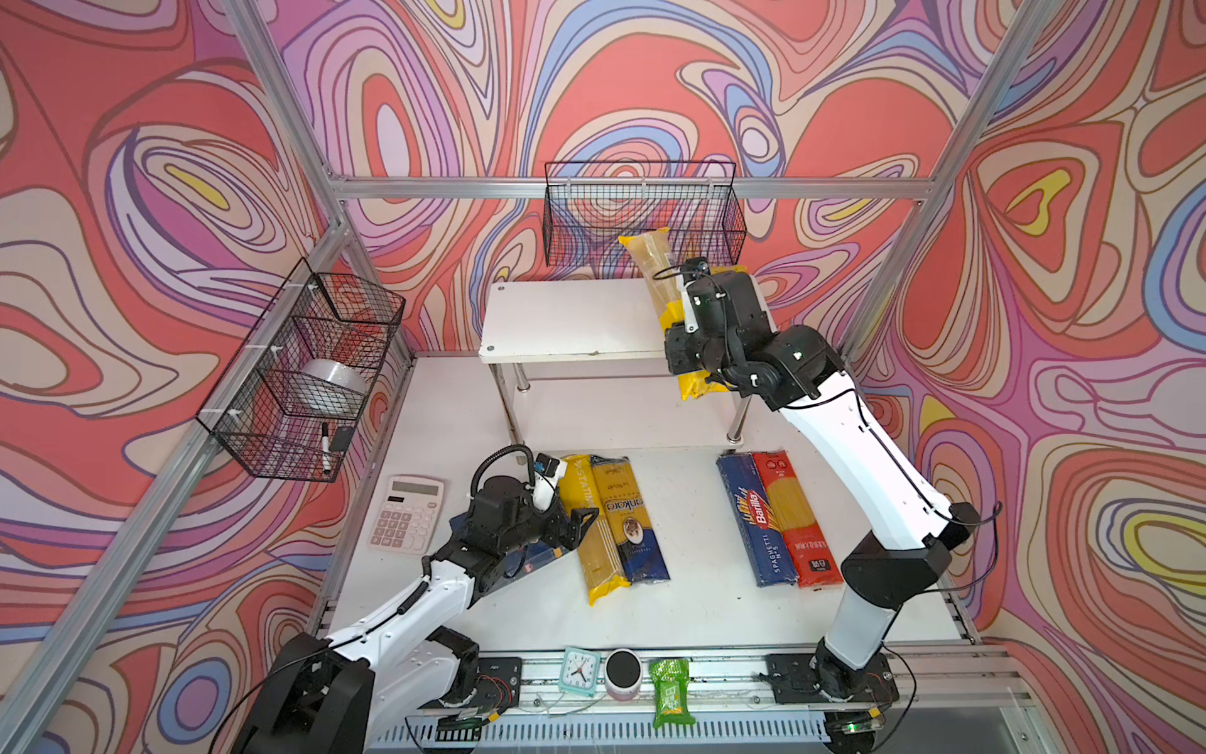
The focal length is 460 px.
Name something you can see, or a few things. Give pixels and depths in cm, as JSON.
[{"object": "silver tape roll", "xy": [325, 370], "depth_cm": 75.2}, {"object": "aluminium frame", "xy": [125, 569], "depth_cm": 50.4}, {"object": "blue Ankara spaghetti bag", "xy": [641, 560], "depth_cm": 86.1}, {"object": "teal alarm clock", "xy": [579, 667], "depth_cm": 74.3}, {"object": "white pink calculator", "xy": [406, 523], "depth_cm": 90.4}, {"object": "green snack packet", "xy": [672, 677], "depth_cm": 74.3}]
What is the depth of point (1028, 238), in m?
0.729
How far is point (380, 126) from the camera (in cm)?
84.5
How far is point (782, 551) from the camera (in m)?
0.865
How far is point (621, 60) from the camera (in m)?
0.787
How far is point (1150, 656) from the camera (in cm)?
57.0
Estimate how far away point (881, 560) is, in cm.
47.0
